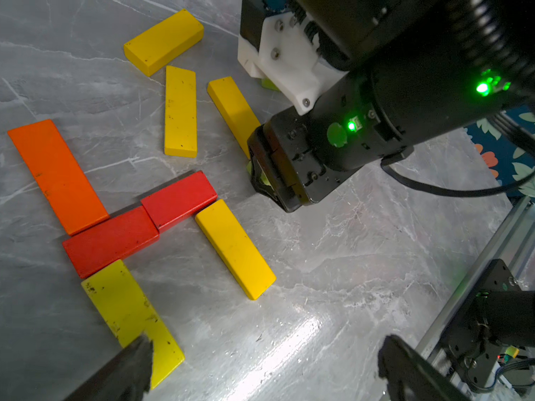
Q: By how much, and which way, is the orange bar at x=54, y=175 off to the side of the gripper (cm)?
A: Probably 16.7 centimeters left.
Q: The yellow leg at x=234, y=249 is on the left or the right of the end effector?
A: Left, I think.
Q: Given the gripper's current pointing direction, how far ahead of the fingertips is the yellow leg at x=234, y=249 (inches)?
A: Something like 4.7 inches.
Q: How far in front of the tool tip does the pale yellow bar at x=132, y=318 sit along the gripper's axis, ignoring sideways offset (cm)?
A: Close to 6.2 centimeters.
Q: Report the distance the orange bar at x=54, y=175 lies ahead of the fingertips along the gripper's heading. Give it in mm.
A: Around 113 millimeters forward.
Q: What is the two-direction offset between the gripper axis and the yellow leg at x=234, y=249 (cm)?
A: Go 3.5 centimeters left and 3.9 centimeters down.
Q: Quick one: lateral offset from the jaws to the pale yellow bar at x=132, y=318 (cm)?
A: It's 10.4 centimeters left.
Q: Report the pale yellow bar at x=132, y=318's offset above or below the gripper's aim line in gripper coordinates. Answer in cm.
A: It's 5.7 centimeters down.
